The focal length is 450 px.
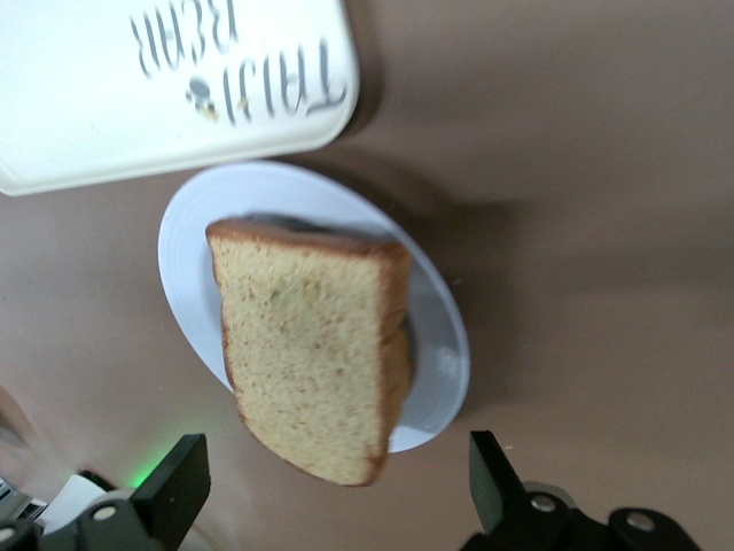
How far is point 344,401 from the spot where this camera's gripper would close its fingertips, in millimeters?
63

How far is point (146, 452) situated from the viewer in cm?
60.3

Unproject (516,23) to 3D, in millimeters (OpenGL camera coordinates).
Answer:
(59, 102, -176)

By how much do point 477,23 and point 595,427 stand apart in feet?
0.751

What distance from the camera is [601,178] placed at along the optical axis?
0.192 metres

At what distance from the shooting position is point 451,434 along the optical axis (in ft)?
1.054

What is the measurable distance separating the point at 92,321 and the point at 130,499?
0.425 metres

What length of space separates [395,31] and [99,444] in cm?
73.4

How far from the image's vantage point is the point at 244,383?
0.862ft

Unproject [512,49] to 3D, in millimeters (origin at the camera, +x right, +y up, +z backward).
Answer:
(59, 94, -182)

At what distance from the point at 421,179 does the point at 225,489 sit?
49.9 centimetres

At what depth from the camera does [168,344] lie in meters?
0.424

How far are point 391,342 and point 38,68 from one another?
12.21 inches

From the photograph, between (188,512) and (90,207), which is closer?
(188,512)

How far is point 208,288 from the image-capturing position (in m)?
0.322

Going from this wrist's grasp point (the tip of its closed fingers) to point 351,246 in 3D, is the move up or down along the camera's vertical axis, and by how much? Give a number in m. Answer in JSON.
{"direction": "up", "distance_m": 0.074}

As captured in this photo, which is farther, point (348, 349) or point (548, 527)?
point (348, 349)

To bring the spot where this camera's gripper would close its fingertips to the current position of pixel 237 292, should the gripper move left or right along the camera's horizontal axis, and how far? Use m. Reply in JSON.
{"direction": "left", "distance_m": 0.060}

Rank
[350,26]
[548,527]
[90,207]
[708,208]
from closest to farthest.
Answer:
[548,527] → [708,208] → [350,26] → [90,207]

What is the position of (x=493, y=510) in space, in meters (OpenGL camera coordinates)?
(0.034, -0.063, -0.120)

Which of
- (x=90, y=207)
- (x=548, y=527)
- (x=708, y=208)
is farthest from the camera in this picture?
(x=90, y=207)

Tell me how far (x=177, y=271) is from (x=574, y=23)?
0.922ft

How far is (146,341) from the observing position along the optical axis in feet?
1.440

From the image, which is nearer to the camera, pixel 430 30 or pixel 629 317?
pixel 430 30

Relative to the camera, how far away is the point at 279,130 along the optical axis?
246 mm

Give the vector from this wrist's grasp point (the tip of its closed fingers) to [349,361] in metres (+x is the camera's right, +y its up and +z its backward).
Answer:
(0.001, 0.019, -0.052)

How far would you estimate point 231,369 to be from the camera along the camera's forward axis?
26.5 centimetres
